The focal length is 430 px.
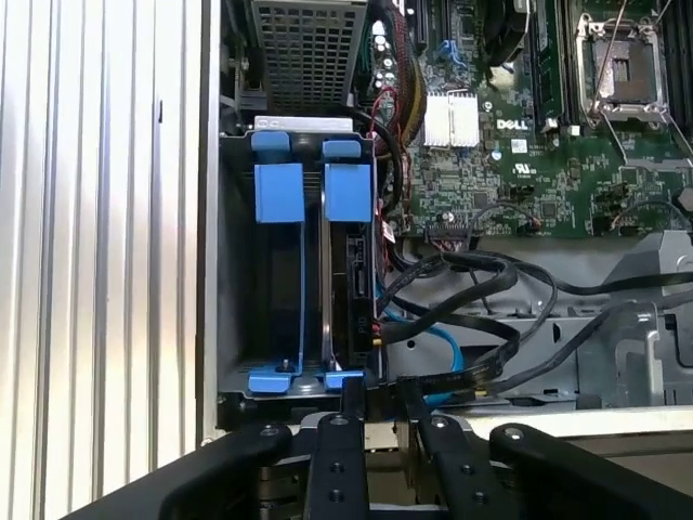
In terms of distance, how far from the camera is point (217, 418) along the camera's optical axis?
0.163 metres

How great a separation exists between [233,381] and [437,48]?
0.304m

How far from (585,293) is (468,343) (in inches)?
4.94

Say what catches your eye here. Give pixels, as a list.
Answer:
- blue wire (456, 352)

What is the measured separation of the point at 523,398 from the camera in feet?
0.791

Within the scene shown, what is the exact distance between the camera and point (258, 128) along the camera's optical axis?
0.614 ft

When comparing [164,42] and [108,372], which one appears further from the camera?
[164,42]

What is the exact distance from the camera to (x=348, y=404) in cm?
12.7

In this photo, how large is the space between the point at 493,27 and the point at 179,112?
255mm

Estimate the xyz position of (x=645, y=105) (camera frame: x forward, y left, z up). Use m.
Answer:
(0.354, -0.251, 0.132)

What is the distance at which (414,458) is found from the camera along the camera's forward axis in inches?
4.18

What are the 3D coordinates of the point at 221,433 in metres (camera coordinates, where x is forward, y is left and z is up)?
(0.161, 0.049, -0.066)

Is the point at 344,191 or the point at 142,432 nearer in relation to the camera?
the point at 344,191

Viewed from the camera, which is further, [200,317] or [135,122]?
[135,122]

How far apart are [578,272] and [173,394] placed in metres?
0.342

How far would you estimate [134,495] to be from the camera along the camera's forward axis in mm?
76

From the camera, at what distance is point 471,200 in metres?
0.337

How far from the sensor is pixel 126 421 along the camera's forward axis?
321 millimetres
